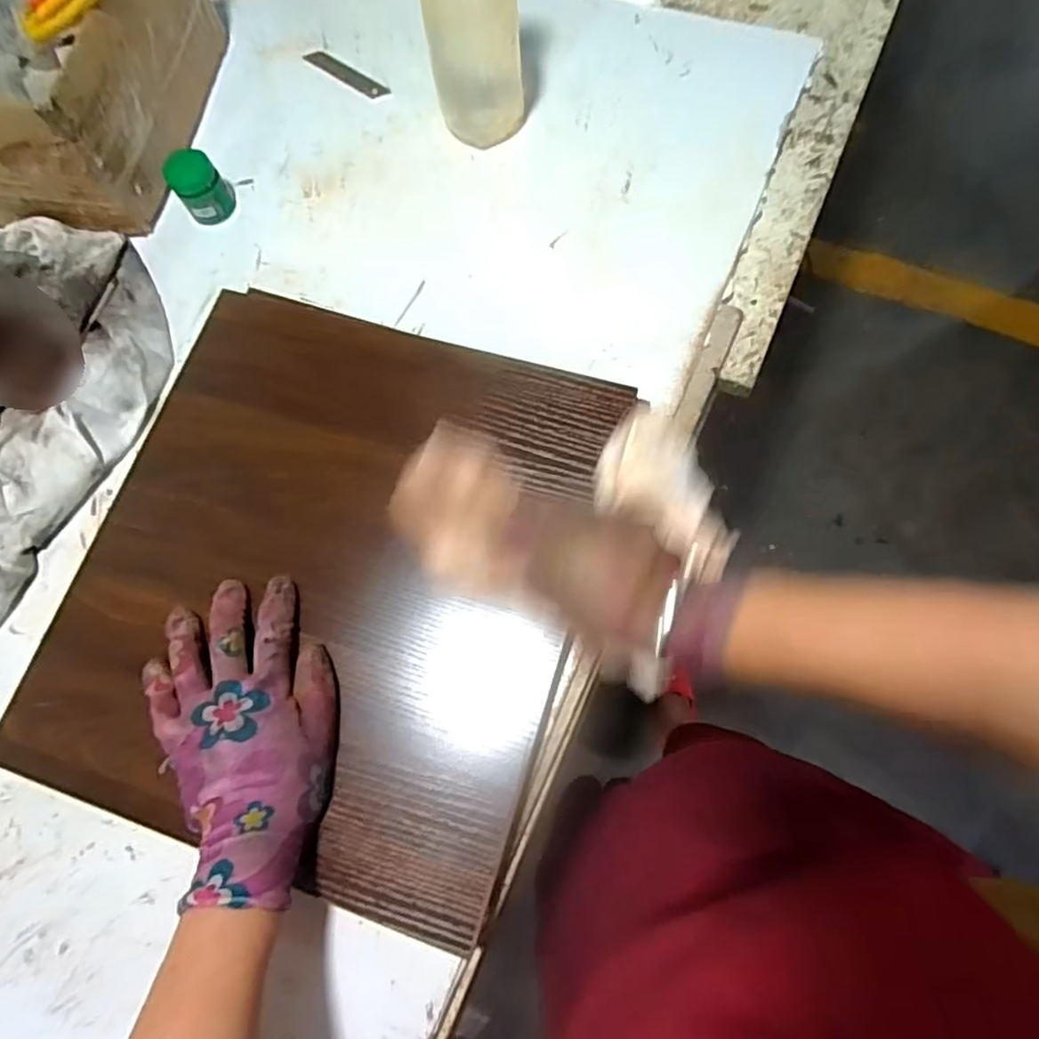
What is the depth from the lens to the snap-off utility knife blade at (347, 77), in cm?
59.7
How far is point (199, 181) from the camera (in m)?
0.514
